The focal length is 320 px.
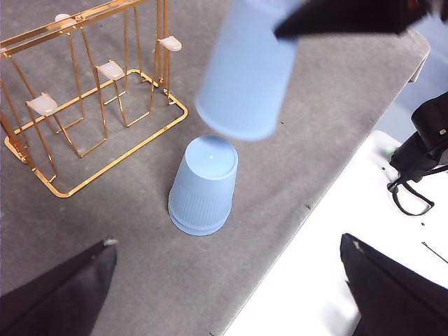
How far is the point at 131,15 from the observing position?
62.4 centimetres

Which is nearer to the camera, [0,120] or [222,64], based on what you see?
[222,64]

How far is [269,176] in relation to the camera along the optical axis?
0.492m

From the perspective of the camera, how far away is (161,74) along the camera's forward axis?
0.551 m

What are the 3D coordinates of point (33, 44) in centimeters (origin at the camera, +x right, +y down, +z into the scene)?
(-18.9, -12.0, 30.7)

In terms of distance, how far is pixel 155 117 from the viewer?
507 mm

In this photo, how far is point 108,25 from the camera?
0.596 metres

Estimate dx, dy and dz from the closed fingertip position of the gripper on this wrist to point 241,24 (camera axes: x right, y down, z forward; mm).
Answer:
(7, -130, 98)

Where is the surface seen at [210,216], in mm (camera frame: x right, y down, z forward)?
(-23, 58, 383)

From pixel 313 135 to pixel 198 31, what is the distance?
12.38 inches

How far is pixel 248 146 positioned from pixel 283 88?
0.262 meters

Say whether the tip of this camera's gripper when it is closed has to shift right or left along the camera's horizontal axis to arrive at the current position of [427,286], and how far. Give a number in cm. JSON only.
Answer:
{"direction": "right", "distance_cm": 5.0}

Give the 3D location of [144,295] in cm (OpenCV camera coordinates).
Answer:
(-9.9, 14.8, 37.1)

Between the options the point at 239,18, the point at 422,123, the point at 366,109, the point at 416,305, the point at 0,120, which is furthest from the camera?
the point at 366,109

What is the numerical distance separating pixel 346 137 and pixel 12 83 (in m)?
0.553

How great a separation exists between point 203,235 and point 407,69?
0.608m

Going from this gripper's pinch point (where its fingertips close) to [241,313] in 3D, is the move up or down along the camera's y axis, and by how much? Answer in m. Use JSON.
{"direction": "down", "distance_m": 0.145}

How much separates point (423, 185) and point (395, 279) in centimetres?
54.1

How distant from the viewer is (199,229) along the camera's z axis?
40.5cm

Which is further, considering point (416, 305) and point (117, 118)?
point (117, 118)

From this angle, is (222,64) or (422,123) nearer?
(222,64)

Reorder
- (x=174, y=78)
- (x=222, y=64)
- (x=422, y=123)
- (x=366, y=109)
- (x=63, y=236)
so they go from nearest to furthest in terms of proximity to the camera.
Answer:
(x=222, y=64) → (x=63, y=236) → (x=422, y=123) → (x=174, y=78) → (x=366, y=109)

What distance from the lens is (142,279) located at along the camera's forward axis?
0.380 m

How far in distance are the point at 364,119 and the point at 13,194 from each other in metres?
0.577

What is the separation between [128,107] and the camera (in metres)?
0.507

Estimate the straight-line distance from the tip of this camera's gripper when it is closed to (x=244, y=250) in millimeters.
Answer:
311

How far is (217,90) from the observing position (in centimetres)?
25.5
